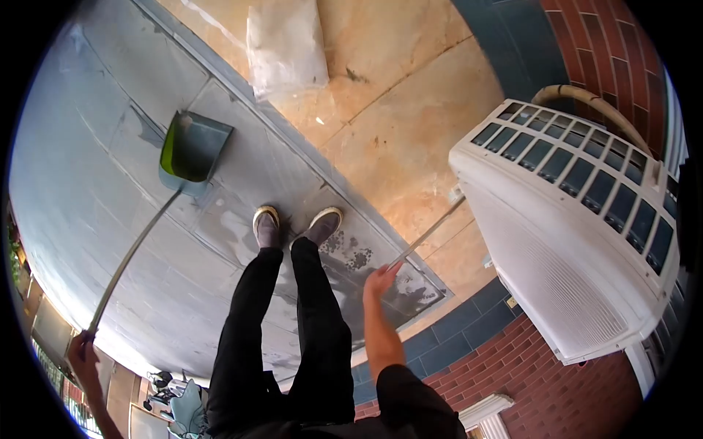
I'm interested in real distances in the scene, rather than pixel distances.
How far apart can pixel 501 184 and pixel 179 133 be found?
992 millimetres

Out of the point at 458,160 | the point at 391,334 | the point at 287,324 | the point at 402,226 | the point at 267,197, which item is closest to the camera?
the point at 391,334

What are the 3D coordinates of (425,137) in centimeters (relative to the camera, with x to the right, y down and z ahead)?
(27.4, -29.4, 78.5)

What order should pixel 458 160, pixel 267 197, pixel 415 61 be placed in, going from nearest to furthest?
pixel 458 160 → pixel 415 61 → pixel 267 197

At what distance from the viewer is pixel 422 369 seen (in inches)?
55.15

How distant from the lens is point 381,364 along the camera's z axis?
41.5cm

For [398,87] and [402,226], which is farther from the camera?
[402,226]

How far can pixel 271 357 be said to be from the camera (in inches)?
58.61

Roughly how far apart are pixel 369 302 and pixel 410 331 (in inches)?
48.86

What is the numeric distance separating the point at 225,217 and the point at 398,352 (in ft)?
2.591

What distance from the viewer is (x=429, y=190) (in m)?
0.904

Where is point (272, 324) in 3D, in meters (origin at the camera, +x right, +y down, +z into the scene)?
(-0.521, 0.712, 1.271)

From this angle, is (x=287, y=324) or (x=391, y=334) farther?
(x=287, y=324)

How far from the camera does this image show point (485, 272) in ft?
4.455

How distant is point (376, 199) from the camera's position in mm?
876

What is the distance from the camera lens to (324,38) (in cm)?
54.0

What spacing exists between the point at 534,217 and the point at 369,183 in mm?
600

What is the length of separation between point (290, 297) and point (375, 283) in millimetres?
666

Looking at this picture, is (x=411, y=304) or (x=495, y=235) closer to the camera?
(x=495, y=235)

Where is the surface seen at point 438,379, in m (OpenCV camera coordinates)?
(0.607, 1.162, 1.188)

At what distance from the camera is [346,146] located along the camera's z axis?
0.747 metres

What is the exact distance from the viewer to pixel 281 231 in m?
0.876

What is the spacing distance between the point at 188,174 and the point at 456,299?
5.845 feet
